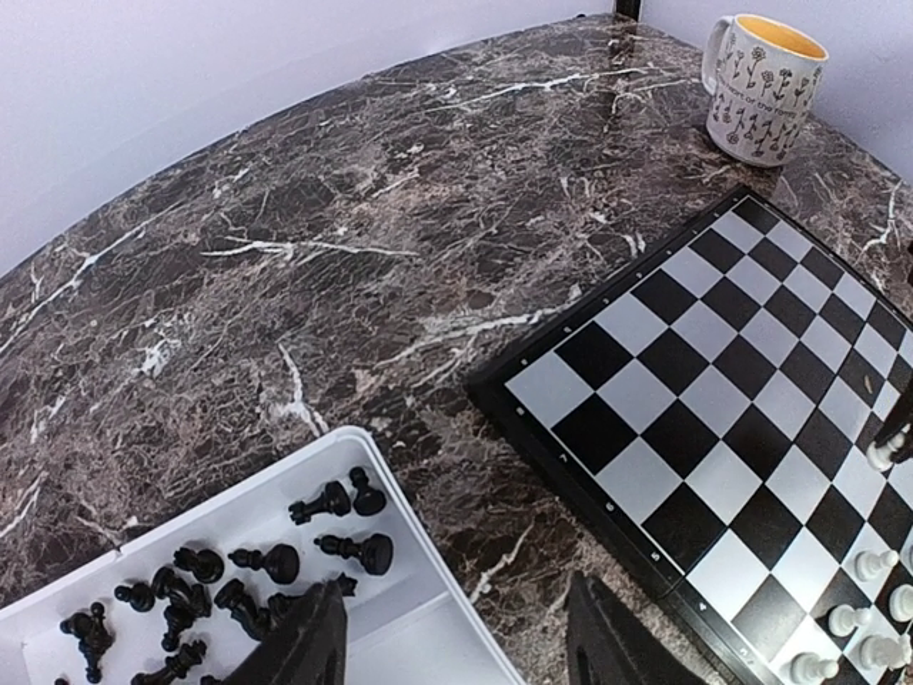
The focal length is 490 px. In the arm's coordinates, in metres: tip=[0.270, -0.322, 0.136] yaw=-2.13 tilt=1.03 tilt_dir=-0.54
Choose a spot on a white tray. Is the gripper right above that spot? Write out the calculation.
White tray: at (417, 631)
Spot straight below the gripper: (464, 622)
Error right in the image: about -0.021 m
Error up in the image: about -0.002 m
Image right, in the arm's axes = (cos(yaw), sin(yaw)) = (cos(-2.13), sin(-2.13)) = (-0.531, -0.848)
Image up, in the arm's axes = (-sin(yaw), cos(yaw)) = (0.848, -0.531)
Move = error right * image right + error up * image up = -0.021 * (-0.531, -0.848) + (-0.002) * (0.848, -0.531) = (0.009, 0.019) m
Goal = tip + move = (0.270, -0.322) + (0.009, 0.019) = (0.279, -0.303) m
Length of the move = sqrt(0.009^2 + 0.019^2) = 0.021 m
Lined up (within 0.02 m)? 0.021 >= 0.02, so no
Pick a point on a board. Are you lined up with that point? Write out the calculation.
Board: at (702, 407)
Spot straight below the gripper: (464, 622)
Error right in the image: about 0.125 m
Error up in the image: about 0.094 m
Image right, in the arm's axes = (cos(yaw), sin(yaw)) = (cos(-2.13), sin(-2.13)) = (-0.531, -0.848)
Image up, in the arm's axes = (-sin(yaw), cos(yaw)) = (0.848, -0.531)
Move = error right * image right + error up * image up = 0.125 * (-0.531, -0.848) + 0.094 * (0.848, -0.531) = (0.013, -0.156) m
Goal = tip + move = (0.270, -0.322) + (0.013, -0.156) = (0.283, -0.478) m
Length of the move = sqrt(0.013^2 + (-0.156)^2) = 0.157 m
Lined up (within 0.02 m)? 0.157 >= 0.02, so no
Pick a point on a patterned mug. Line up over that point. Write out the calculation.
Patterned mug: at (762, 67)
Spot straight below the gripper: (464, 622)
Error right in the image: about 0.251 m
Error up in the image: about 0.332 m
Image right, in the arm's axes = (cos(yaw), sin(yaw)) = (cos(-2.13), sin(-2.13)) = (-0.531, -0.848)
Image up, in the arm's axes = (-sin(yaw), cos(yaw)) = (0.848, -0.531)
Move = error right * image right + error up * image up = 0.251 * (-0.531, -0.848) + 0.332 * (0.848, -0.531) = (0.148, -0.389) m
Goal = tip + move = (0.270, -0.322) + (0.148, -0.389) = (0.418, -0.711) m
Length of the move = sqrt(0.148^2 + (-0.389)^2) = 0.416 m
Already lined up (within 0.02 m)? 0.416 >= 0.02, so no
